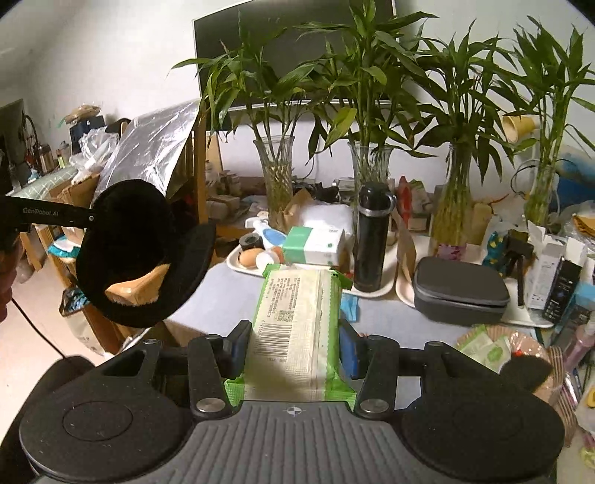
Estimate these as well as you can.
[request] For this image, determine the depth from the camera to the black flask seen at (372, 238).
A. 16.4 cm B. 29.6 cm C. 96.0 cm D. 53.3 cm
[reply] D.
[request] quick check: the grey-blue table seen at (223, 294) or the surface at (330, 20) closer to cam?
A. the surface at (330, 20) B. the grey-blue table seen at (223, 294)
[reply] B.
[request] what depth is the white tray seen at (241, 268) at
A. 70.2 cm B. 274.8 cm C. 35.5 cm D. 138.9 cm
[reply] A.
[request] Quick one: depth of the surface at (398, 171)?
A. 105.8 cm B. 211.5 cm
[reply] A.
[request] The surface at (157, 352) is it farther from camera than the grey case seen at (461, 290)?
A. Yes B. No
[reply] B.
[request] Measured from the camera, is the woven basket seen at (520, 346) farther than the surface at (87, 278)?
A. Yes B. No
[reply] A.
